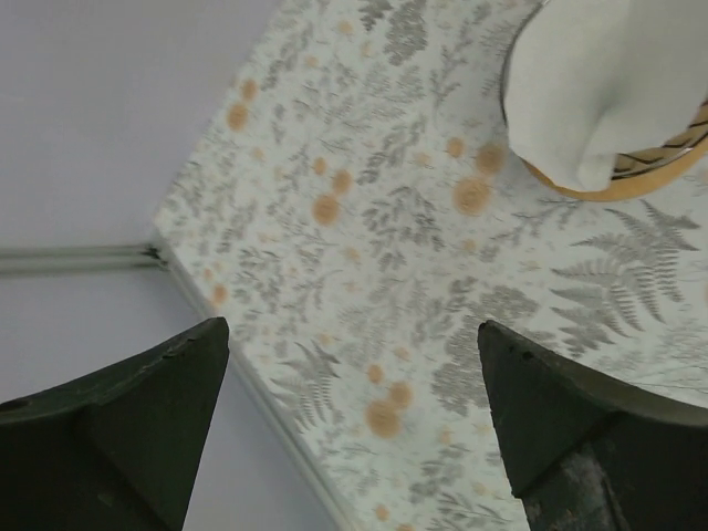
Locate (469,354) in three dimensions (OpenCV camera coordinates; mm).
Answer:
(122, 91, 462)

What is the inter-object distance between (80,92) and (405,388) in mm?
504

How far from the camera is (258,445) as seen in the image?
24.88 inches

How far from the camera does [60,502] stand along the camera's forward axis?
6.7 centimetres

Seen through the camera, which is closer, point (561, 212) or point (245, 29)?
point (561, 212)

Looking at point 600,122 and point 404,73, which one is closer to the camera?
point 600,122

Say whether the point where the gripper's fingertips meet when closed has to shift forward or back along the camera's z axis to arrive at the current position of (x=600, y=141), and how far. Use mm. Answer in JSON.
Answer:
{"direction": "forward", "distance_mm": 62}

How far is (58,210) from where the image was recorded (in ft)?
1.906

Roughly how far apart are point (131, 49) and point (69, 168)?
17.5cm

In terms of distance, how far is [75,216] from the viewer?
23.92 inches

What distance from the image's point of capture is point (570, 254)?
0.408m

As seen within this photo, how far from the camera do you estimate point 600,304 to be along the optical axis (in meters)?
0.398

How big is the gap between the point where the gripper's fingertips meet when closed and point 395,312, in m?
0.357

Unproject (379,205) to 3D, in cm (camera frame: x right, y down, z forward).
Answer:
(2.9, -7.5, 50.5)

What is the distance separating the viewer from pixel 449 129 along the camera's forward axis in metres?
0.459

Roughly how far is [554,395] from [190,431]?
0.091 m

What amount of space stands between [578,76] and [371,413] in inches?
16.36

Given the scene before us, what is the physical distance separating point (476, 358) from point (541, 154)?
28.9 centimetres

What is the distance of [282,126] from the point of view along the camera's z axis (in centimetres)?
56.8

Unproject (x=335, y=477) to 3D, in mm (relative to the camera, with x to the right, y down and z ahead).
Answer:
(-26, 270, 558)

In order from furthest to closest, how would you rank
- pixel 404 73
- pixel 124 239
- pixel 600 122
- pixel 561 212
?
pixel 124 239 → pixel 404 73 → pixel 561 212 → pixel 600 122

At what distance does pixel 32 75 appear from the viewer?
0.442 m

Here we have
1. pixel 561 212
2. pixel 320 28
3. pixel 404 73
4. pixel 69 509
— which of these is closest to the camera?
pixel 69 509

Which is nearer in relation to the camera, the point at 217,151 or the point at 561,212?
the point at 561,212

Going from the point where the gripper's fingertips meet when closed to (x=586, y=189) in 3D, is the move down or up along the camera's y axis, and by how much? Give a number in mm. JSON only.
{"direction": "up", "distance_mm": 57}

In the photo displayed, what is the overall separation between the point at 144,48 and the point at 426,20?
1.062ft

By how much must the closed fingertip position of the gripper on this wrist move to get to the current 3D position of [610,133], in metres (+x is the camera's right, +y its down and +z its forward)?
(0.127, -0.086, 0.061)
